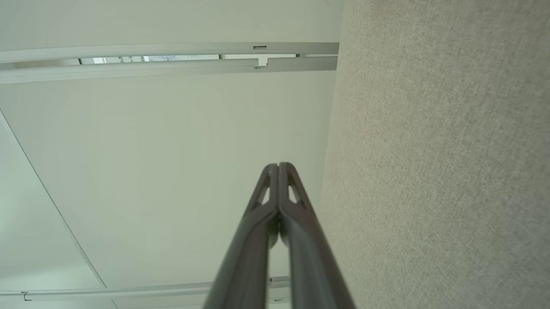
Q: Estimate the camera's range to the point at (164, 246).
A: 1.067 m.
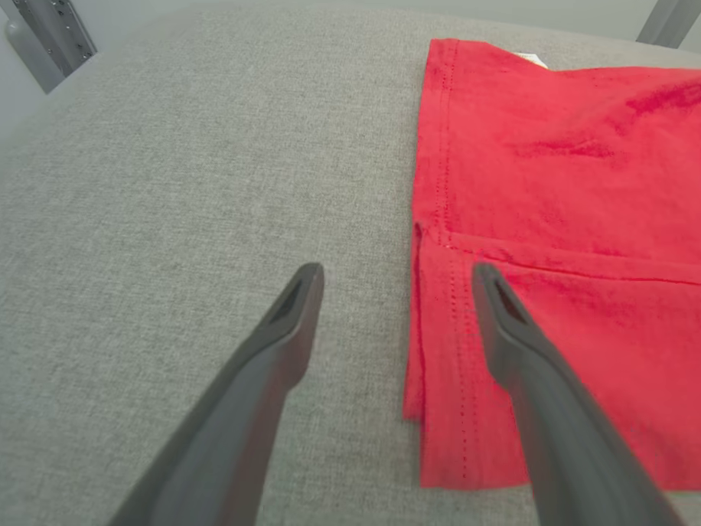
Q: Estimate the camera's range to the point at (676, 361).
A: 0.128 m.
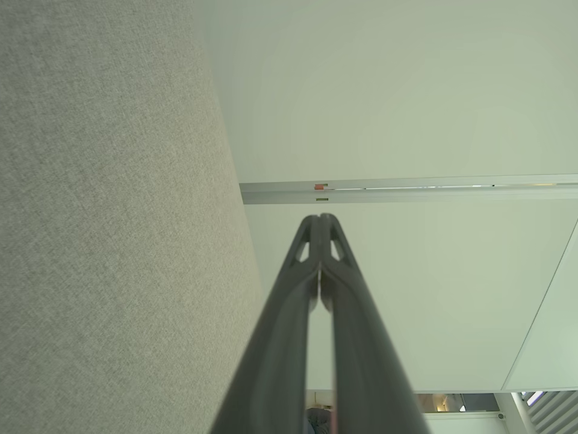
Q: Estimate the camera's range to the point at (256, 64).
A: 0.647 m.
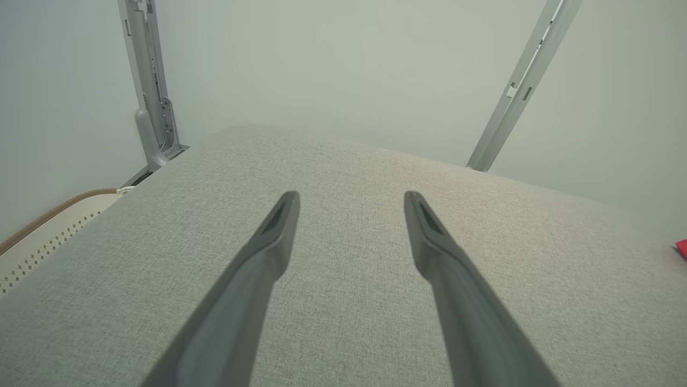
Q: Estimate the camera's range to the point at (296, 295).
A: 0.227 m.
